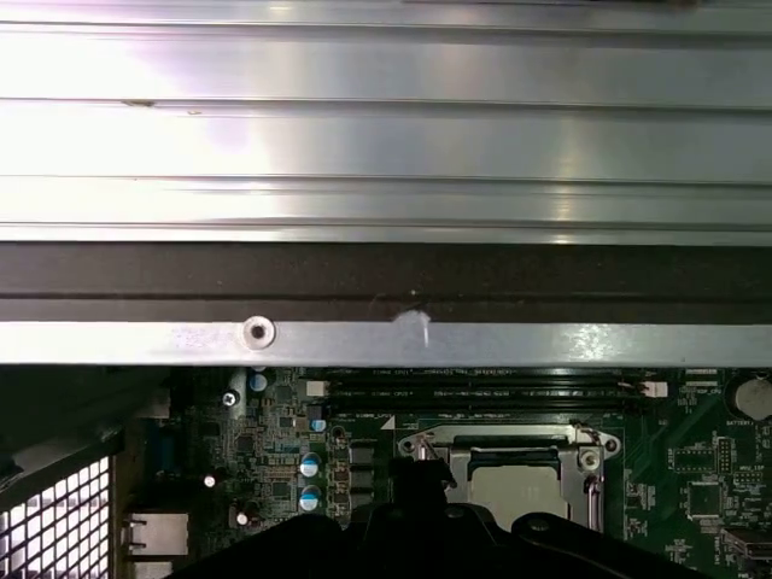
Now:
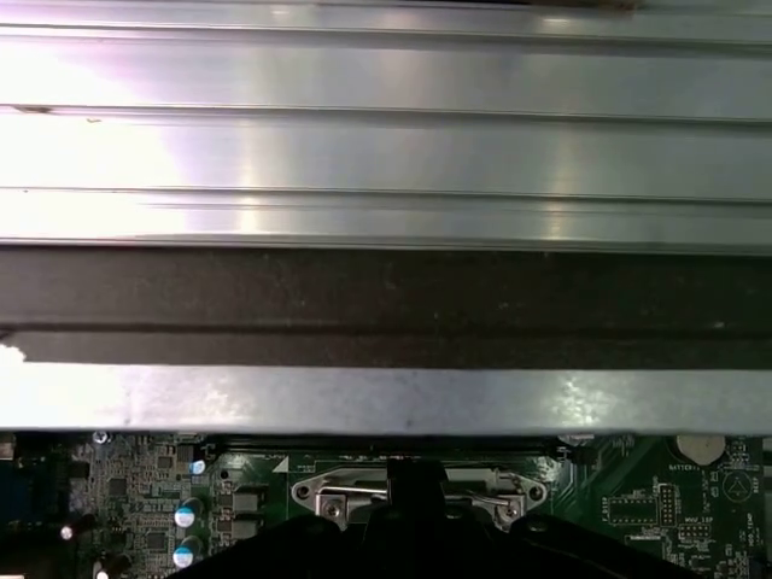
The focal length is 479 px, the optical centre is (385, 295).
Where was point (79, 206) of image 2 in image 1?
[184, 193]
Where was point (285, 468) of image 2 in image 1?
[392, 426]
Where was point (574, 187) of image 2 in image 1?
[638, 172]
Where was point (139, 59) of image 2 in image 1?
[237, 54]
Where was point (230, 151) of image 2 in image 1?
[324, 140]
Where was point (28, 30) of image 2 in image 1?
[135, 29]
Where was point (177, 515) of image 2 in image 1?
[303, 466]
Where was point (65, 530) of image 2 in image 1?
[208, 479]
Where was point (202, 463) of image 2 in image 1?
[322, 422]
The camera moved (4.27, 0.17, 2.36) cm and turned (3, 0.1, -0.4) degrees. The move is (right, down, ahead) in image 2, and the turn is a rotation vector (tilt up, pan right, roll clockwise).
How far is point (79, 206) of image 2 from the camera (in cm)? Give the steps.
In image 1: (184, 193)
Lens distortion: small
Without the rotation = (184, 193) rotated by (-3, -0.1, 0.4) degrees = (186, 218)
Parallax in x = 186 - 79 = 107 px
Pixels from centre = 186 - 385 = -199 px
Depth = (focal length * move right - pixels from centre * move ahead) / parallax = (479 * 4.27 - (-199) * 2.36) / 107 = (2045.33 - (-469.64)) / 107 = 2514.97 / 107 = 23.5 cm
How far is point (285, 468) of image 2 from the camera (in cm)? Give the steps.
In image 1: (392, 426)
Lens distortion: small
Without the rotation = (392, 426) rotated by (-3, -0.1, 0.4) degrees = (390, 453)
Parallax in x = 390 - 285 = 105 px
Pixels from centre = 390 - 385 = 5 px
Depth = (focal length * move right - pixels from centre * move ahead) / parallax = (479 * 4.27 - 5 * 2.36) / 105 = (2045.33 - 11.8) / 105 = 2033.53 / 105 = 19.4 cm
